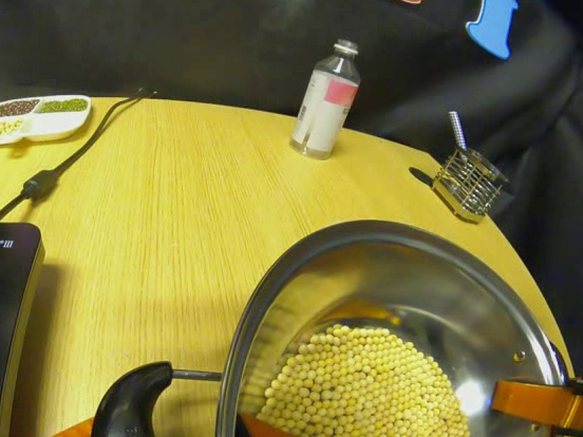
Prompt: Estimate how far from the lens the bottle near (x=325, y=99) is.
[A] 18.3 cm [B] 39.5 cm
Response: B

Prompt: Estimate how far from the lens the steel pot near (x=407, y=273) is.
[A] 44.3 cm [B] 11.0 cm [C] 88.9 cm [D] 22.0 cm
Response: D

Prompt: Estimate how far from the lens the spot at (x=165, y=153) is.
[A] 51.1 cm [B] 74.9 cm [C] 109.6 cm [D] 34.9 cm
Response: D

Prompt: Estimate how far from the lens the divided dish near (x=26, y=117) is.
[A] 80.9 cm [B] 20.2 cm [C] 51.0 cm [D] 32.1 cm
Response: D

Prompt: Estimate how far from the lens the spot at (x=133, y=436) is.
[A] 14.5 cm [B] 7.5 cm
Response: B

